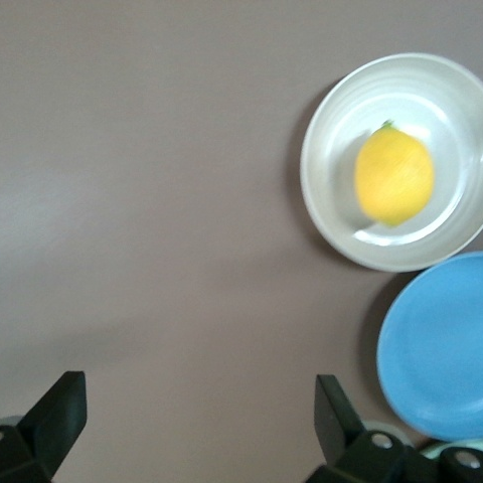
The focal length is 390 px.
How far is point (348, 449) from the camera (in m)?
0.104
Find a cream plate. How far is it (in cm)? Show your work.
Position in the image: (434, 100)
Edges: (405, 53), (405, 271)
Apparent span = 271 - 53 = 218 px
Physical span ≈ 19.7 cm
Distance = focal length * physical span / apparent span = 390 * 19.7 / 218 = 35.2 cm
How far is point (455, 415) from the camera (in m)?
0.413
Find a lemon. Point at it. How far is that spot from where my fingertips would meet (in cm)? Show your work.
Where the fingertips would meet: pixel (201, 393), depth ≈ 16.4 cm
Lemon: pixel (393, 170), depth ≈ 31.9 cm
Forward = object depth - fingertip depth = 31.9 - 16.4 = 15.5 cm
Right of the fingertips ≈ 14.9 cm
Down from the fingertips ≈ -12.4 cm
Straight-line distance = sqrt(forward^2 + right^2 + down^2) = sqrt(15.5^2 + 14.9^2 + (-12.4)^2) = 24.8 cm
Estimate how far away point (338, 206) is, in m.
0.373
